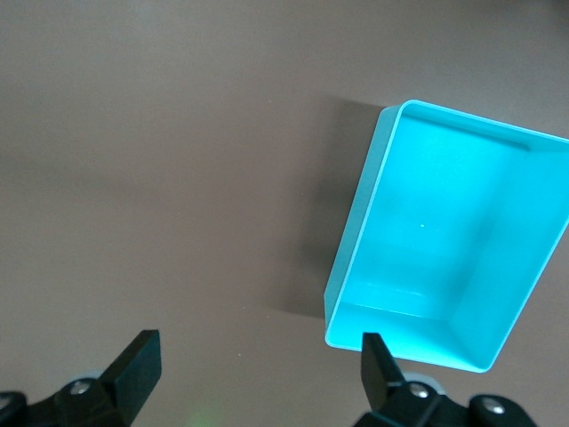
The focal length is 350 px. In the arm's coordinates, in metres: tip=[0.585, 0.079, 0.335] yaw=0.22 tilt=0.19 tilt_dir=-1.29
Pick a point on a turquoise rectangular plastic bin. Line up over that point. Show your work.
Turquoise rectangular plastic bin: at (459, 213)
Where the gripper would land: (273, 186)
Offset right in the image: about 0.273 m
Offset up in the image: about -0.047 m
Image right, in the arm's axes = (cos(yaw), sin(yaw)) = (cos(0.22), sin(0.22)) = (0.976, 0.218)
Image up, in the arm's axes = (-sin(yaw), cos(yaw)) = (-0.218, 0.976)
Move = offset right * image right + offset up * image up = 0.273 * (0.976, 0.218) + (-0.047) * (-0.218, 0.976) = (0.277, 0.014) m
Goal = tip + move = (0.585, 0.079) + (0.277, 0.014) = (0.862, 0.093) m
Distance to move = sqrt(0.277^2 + 0.014^2) = 0.277 m
Already lined up (within 0.02 m)? 0.277 >= 0.02, so no
